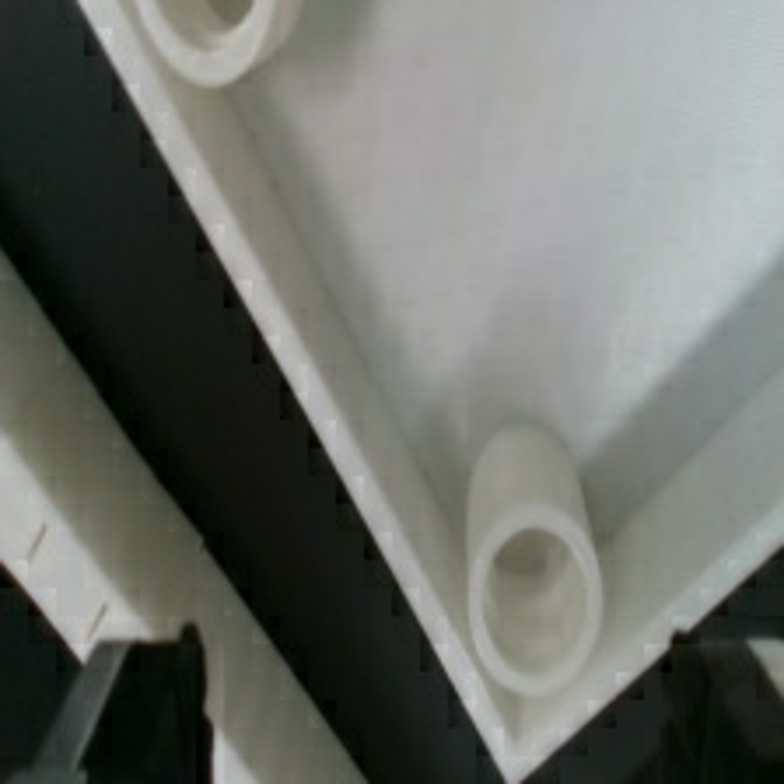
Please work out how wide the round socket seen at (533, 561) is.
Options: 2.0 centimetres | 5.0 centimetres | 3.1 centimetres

3.1 centimetres

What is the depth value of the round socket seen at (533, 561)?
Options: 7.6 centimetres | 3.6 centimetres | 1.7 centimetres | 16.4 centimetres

16.4 centimetres

